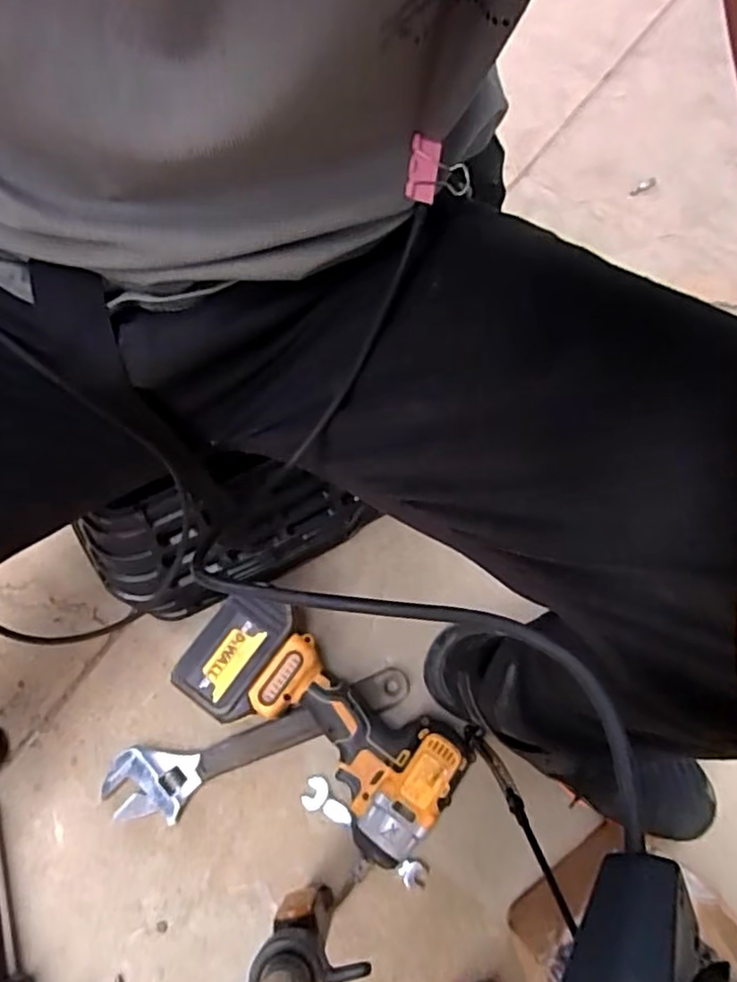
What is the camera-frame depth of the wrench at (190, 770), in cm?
59.9
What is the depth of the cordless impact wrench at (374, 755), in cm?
57.6
